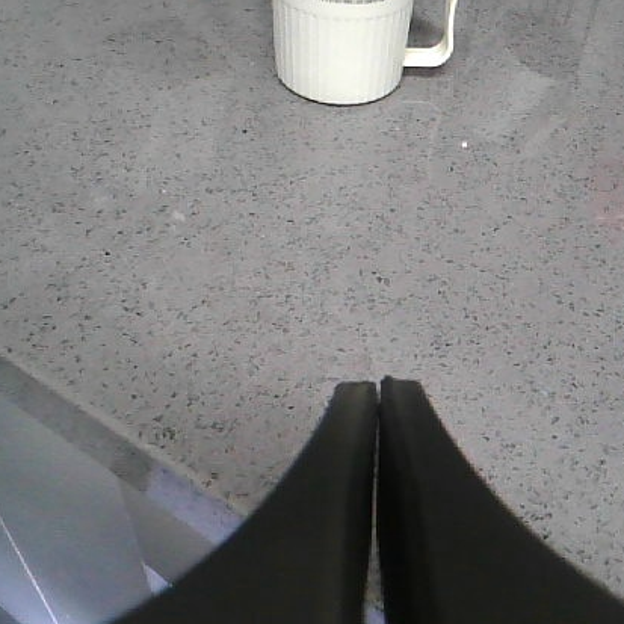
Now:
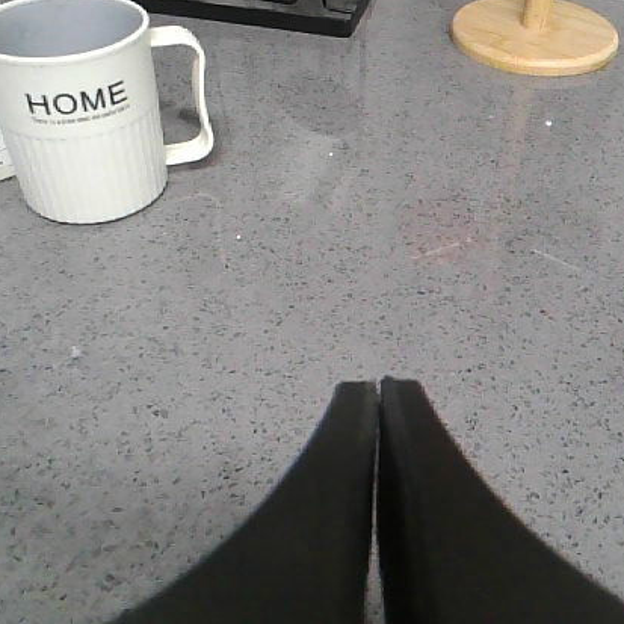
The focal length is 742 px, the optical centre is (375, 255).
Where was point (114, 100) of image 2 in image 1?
out of view
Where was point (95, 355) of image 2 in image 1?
[330, 219]
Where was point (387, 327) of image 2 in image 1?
[601, 255]
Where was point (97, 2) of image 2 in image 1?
out of view
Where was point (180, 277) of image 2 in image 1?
[408, 169]
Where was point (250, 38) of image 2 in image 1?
out of view
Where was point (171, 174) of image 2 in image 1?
[405, 75]
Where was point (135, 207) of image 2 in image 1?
[374, 100]
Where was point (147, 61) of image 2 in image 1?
out of view
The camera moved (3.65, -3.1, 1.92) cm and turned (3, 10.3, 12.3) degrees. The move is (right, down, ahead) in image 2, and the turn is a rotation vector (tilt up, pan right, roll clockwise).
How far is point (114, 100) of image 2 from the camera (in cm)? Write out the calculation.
Match in image 1: out of view, so can't triangulate
Depth by eye ≈ 37.0 cm
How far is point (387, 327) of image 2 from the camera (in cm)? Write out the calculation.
Match in image 1: (601, 255)
Lens distortion: small
With the camera's turn undone = (601, 255) rotated by (-3, -10.3, -12.3) degrees = (461, 261)
Shift in x = 461 − 387 = 74 px
Pixels from centre = 461 − 375 = 86 px
Depth = (focal length × move right − pixels from centre × move ahead) ÷ shift = (742 × 3.65 − 86 × 1.92) ÷ 74 = (2708.3 − 165.12) ÷ 74 = 2543.18 ÷ 74 = 34.4 cm
